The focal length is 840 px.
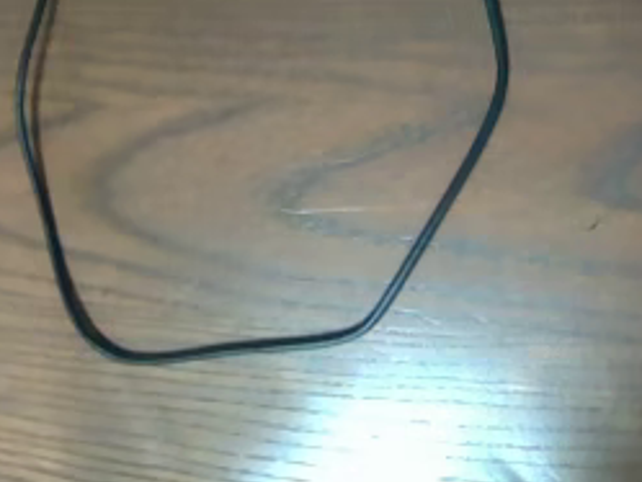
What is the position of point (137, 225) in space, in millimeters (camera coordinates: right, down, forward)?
(-88, -8, 401)

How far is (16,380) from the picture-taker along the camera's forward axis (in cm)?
42.5

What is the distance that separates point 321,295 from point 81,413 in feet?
0.449

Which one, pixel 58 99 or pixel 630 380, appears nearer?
pixel 630 380

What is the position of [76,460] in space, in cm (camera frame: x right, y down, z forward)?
(-11.9, 10.5, 41.6)

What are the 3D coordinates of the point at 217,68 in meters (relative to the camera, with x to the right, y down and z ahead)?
(-0.048, -0.081, 0.386)

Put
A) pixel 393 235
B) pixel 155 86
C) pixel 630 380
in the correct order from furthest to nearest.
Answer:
1. pixel 155 86
2. pixel 393 235
3. pixel 630 380

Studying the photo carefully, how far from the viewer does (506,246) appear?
0.351 m

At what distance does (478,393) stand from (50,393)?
8.22 inches

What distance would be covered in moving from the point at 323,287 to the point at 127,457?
128mm

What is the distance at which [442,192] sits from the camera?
1.173 feet

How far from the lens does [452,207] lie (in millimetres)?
357

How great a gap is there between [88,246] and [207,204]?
0.066m

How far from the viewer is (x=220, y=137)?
38.7 centimetres

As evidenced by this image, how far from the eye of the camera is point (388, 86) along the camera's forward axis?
0.362m

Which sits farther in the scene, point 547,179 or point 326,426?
point 326,426

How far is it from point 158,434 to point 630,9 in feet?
0.925

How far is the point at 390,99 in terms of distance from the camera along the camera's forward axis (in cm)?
36.2

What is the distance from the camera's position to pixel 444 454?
36.2 centimetres

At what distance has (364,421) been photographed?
0.372 meters

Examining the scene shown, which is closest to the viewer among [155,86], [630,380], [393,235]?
[630,380]

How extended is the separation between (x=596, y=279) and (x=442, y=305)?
0.064 m

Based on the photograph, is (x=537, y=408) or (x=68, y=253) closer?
(x=537, y=408)
